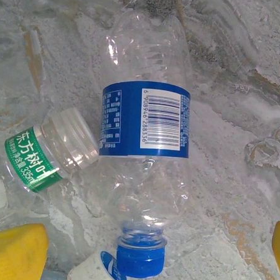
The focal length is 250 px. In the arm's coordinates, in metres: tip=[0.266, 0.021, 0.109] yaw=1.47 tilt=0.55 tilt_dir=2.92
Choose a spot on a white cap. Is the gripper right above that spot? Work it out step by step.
White cap: pixel (95, 278)
Spot straight below the gripper: (152, 213)
Error right in the image: about -0.033 m
Error up in the image: about -0.038 m
Image right, in the arm's axes = (cos(yaw), sin(yaw)) = (cos(1.47), sin(1.47)) = (0.101, 0.995)
Image up, in the arm's axes = (-sin(yaw), cos(yaw)) = (-0.995, 0.101)
Move = error right * image right + error up * image up = -0.033 * (0.101, 0.995) + (-0.038) * (-0.995, 0.101) = (0.034, -0.037) m
New position = tip + move = (0.266, 0.021) + (0.034, -0.037) = (0.300, -0.016) m
Length of the move = sqrt(0.034^2 + (-0.037)^2) = 0.050 m
Lined up (within 0.02 m)? 0.050 >= 0.02, so no
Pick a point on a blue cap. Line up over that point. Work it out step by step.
Blue cap: pixel (140, 260)
Spot straight below the gripper: (152, 213)
Error right in the image: about -0.007 m
Error up in the image: about -0.028 m
Image right, in the arm's axes = (cos(yaw), sin(yaw)) = (cos(1.47), sin(1.47)) = (0.101, 0.995)
Image up, in the arm's axes = (-sin(yaw), cos(yaw)) = (-0.995, 0.101)
Move = error right * image right + error up * image up = -0.007 * (0.101, 0.995) + (-0.028) * (-0.995, 0.101) = (0.027, -0.010) m
New position = tip + move = (0.266, 0.021) + (0.027, -0.010) = (0.293, 0.011) m
Length of the move = sqrt(0.027^2 + (-0.010)^2) = 0.029 m
Lined up to begin with (within 0.02 m)? 0.029 >= 0.02, so no
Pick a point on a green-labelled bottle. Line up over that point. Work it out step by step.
Green-labelled bottle: pixel (46, 153)
Spot straight below the gripper: (152, 213)
Error right in the image: about -0.064 m
Error up in the image: about 0.035 m
Image right, in the arm's axes = (cos(yaw), sin(yaw)) = (cos(1.47), sin(1.47)) = (0.101, 0.995)
Image up, in the arm's axes = (-sin(yaw), cos(yaw)) = (-0.995, 0.101)
Move = error right * image right + error up * image up = -0.064 * (0.101, 0.995) + 0.035 * (-0.995, 0.101) = (-0.041, -0.060) m
New position = tip + move = (0.266, 0.021) + (-0.041, -0.060) = (0.225, -0.039) m
Length of the move = sqrt((-0.041)^2 + (-0.060)^2) = 0.073 m
Lined up to begin with (within 0.02 m)? 0.073 >= 0.02, so no
